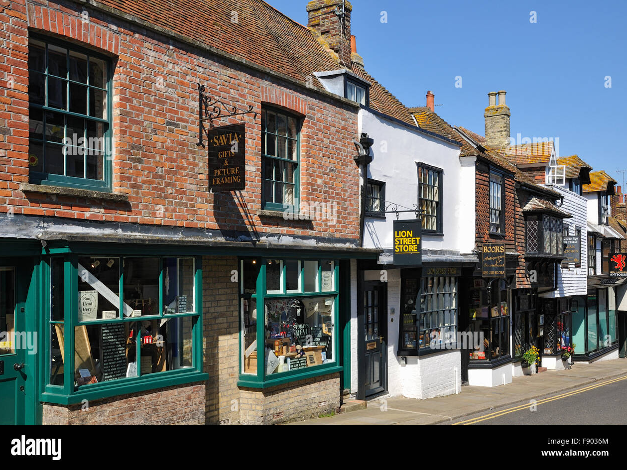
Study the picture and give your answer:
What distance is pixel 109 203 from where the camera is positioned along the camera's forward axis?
8.22 meters

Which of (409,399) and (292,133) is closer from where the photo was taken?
(292,133)

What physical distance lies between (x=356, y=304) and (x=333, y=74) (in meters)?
5.27

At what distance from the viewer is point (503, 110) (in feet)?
91.8

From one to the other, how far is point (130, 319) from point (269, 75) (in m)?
5.35

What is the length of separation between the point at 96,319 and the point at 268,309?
367 cm

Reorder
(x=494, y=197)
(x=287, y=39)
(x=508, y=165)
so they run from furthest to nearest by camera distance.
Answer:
(x=508, y=165) > (x=494, y=197) > (x=287, y=39)

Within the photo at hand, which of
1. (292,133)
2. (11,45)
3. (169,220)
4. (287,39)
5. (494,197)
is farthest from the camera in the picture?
(494,197)

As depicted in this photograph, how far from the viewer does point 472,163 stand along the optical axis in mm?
18108

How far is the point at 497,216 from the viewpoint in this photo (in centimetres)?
1996

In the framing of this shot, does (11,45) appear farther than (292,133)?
No

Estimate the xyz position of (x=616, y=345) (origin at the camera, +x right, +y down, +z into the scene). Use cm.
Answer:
(1759, 643, 3495)

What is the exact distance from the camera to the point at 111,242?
26.1 ft

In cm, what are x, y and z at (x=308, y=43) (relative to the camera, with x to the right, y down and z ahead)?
(-13, -503, 1574)

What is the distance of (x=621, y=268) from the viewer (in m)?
32.4

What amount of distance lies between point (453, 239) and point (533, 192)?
706cm

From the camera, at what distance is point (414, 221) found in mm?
13812

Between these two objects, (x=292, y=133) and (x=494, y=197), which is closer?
(x=292, y=133)

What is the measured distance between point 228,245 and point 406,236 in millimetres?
5438

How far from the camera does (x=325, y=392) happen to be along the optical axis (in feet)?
39.7

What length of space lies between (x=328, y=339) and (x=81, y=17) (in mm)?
7589

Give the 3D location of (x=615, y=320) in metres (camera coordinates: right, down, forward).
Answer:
(17.81, 5.03, 35.52)
